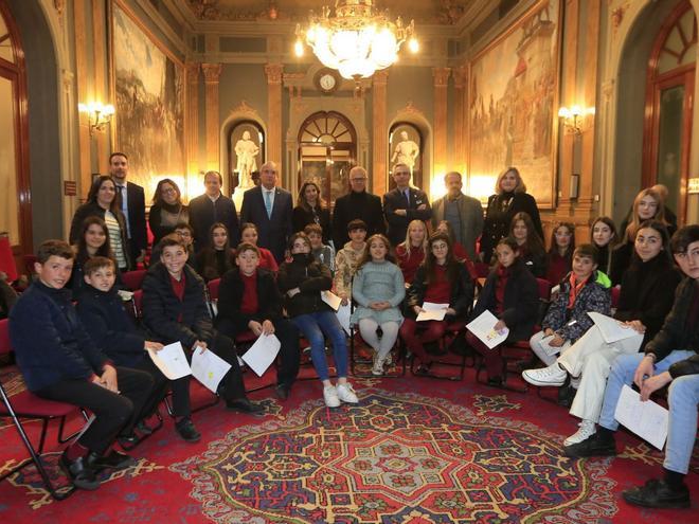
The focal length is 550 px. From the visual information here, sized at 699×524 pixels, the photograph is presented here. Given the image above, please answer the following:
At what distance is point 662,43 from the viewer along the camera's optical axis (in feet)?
26.4

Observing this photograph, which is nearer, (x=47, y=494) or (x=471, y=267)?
(x=47, y=494)

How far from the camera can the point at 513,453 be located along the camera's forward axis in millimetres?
3624

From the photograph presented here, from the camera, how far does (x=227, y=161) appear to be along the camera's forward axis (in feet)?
52.4

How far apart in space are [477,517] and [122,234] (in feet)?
13.6

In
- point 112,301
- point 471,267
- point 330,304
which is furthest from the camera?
point 471,267

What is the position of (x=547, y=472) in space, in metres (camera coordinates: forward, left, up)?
(3.36, -1.21, -1.29)

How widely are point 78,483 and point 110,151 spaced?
766 centimetres

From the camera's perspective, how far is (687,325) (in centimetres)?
339

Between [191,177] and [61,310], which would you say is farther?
[191,177]

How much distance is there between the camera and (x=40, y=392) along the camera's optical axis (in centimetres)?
307

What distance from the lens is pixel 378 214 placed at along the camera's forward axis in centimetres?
682

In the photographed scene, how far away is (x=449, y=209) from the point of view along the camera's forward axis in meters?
7.18

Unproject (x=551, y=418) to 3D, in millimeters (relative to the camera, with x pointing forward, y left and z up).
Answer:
(4236, -1559, -1211)

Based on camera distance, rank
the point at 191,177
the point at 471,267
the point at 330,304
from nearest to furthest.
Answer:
the point at 330,304, the point at 471,267, the point at 191,177

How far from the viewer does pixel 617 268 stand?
16.7 feet

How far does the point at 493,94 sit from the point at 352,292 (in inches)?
383

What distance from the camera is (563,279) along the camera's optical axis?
4714 millimetres

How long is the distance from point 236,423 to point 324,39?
6.67 m

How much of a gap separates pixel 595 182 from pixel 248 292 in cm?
667

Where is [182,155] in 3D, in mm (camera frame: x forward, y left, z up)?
(14724, 4500, 2885)

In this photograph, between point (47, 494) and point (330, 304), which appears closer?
point (47, 494)

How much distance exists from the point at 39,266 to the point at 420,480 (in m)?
2.57
